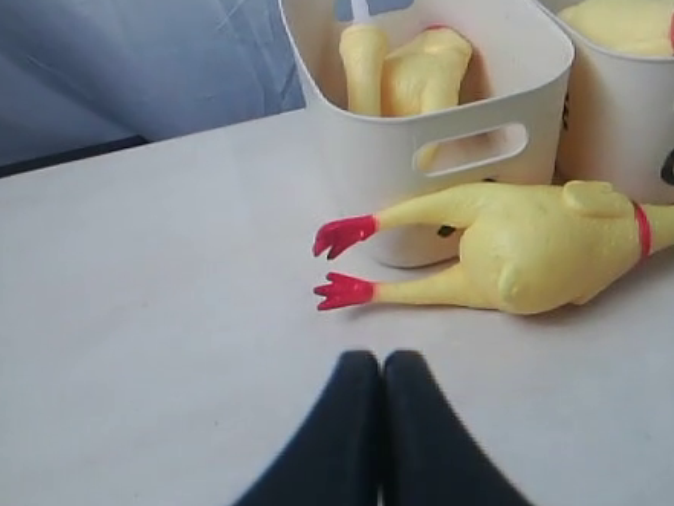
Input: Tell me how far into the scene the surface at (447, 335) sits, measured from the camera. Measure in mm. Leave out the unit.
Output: 514
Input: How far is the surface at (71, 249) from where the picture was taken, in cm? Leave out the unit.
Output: 62.9
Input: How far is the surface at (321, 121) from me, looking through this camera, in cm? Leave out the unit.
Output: 53.1
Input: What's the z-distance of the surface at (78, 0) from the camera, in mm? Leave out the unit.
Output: 811
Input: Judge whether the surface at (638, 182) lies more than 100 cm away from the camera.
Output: no
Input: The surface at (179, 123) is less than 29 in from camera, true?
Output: no
